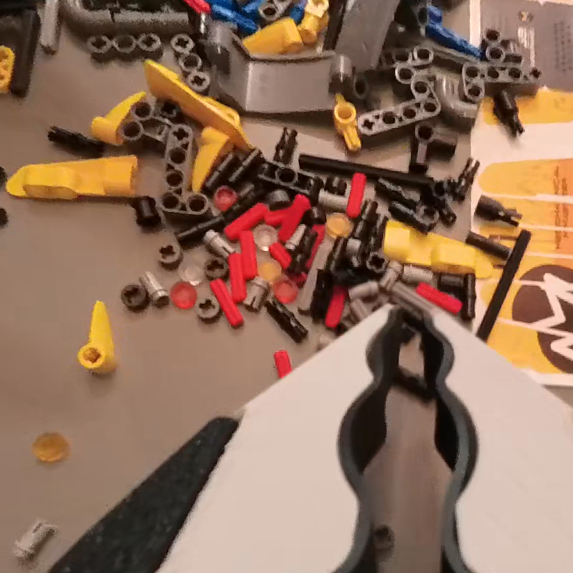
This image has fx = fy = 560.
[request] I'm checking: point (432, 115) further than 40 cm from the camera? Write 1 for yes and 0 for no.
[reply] 0
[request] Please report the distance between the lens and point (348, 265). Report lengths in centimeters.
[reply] Roughly 18.6 cm.
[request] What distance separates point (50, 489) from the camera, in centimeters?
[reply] The depth is 17.4 cm.
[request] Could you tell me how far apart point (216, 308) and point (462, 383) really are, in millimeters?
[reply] roughly 102 mm
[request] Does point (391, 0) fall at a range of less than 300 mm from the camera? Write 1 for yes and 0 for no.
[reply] 1
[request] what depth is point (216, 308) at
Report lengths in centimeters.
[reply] I'd say 18.6 cm.
